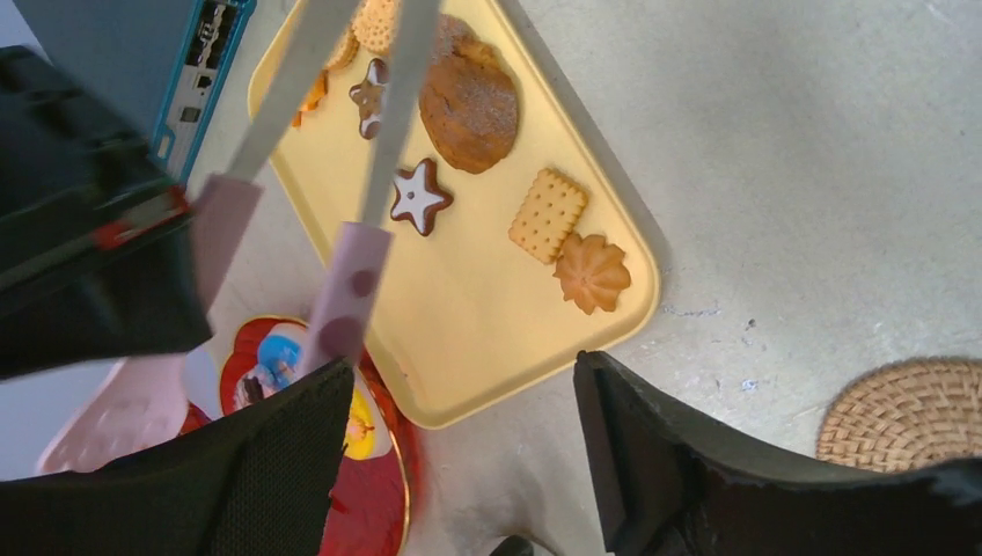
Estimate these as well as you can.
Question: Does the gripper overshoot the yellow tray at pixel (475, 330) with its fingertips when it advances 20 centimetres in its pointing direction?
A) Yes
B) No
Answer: A)

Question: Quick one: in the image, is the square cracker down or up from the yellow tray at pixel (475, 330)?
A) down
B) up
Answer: B)

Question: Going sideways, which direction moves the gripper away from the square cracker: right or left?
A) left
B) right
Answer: A)

